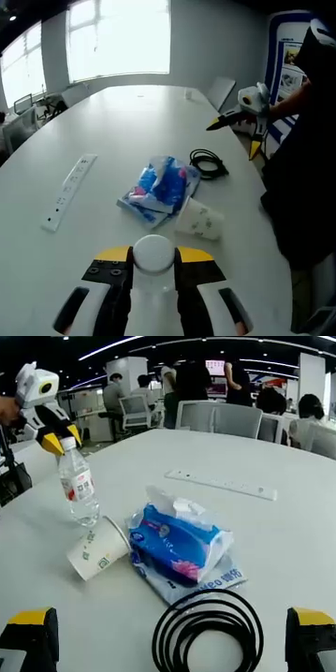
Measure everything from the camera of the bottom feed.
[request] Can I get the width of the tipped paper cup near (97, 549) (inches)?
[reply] Close to 2.1in.
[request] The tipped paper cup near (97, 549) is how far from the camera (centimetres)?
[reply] The tipped paper cup near (97, 549) sits about 25.8cm away.
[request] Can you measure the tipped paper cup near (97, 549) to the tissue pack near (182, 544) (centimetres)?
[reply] roughly 11.5cm
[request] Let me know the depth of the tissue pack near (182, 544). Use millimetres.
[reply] Roughly 261mm.
